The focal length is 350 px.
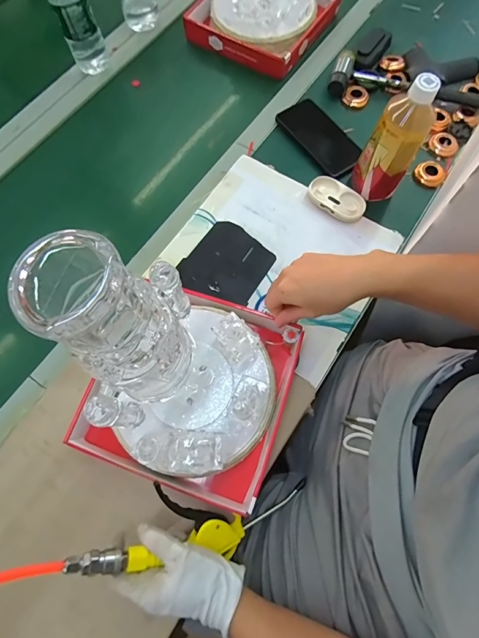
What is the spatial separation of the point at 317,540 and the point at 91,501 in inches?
10.89

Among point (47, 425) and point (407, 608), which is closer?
point (407, 608)

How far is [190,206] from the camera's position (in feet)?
1.945

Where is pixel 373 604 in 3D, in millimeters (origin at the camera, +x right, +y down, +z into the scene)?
(130, 276, 343)

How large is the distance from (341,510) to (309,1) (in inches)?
33.76

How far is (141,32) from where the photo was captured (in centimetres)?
73.9

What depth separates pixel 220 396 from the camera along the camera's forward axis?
0.437m

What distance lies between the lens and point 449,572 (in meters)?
0.258

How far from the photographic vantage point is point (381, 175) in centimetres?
52.1

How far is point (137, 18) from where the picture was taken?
72.1 centimetres

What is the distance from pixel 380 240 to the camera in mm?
555

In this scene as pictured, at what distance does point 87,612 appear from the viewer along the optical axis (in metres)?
0.416

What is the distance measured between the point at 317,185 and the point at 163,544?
0.535 m

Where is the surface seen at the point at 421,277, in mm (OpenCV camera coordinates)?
(179, -41, 349)

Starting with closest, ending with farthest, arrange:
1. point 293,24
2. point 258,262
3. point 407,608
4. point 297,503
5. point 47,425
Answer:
point 407,608 → point 297,503 → point 47,425 → point 258,262 → point 293,24

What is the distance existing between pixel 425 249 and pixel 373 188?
0.495 feet

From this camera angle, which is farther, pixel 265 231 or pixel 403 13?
pixel 403 13

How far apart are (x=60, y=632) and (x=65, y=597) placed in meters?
0.031

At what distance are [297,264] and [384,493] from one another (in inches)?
10.16

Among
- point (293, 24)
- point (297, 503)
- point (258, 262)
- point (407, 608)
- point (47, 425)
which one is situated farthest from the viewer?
point (293, 24)

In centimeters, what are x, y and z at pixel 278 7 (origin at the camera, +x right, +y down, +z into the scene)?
(7.1, -57.2, 65.2)

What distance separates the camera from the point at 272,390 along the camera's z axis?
0.445m
